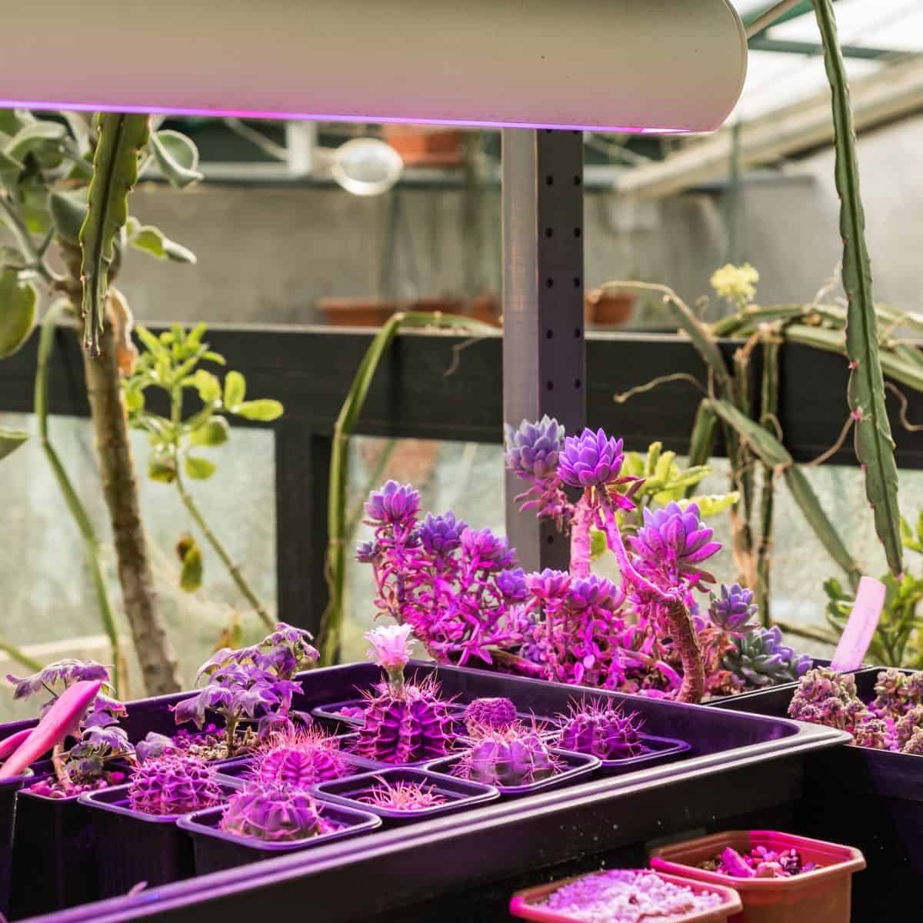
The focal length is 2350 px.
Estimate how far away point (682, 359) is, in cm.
189.5
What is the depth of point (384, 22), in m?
1.084
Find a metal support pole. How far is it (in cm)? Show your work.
Pixel: (540, 305)
Opposite edges: (536, 568), (544, 132)
Apparent span = √((544 - 536)² + (568 - 132)²) = 436 px
Actual span ≈ 25.0 cm
Distance = focal length · actual span / apparent span = 2350 · 25.0 / 436 = 134.7 cm
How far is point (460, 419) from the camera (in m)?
1.991
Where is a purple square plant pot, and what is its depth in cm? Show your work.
Pixel: (258, 850)
Opposite edges: (194, 846), (379, 821)
Apparent span = √((379 - 194)² + (846 - 821)²) = 187 px
Actual span ≈ 8.0 cm
Distance = focal length · actual span / apparent span = 2350 · 8.0 / 187 = 100.5 cm
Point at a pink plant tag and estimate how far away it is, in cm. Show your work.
Pixel: (859, 626)
Opposite edges: (843, 672), (876, 580)
Apparent span = √((876 - 843)² + (672 - 580)²) = 98 px
Actual span ≈ 5.4 cm
Distance = focal length · actual span / apparent span = 2350 · 5.4 / 98 = 129.5 cm
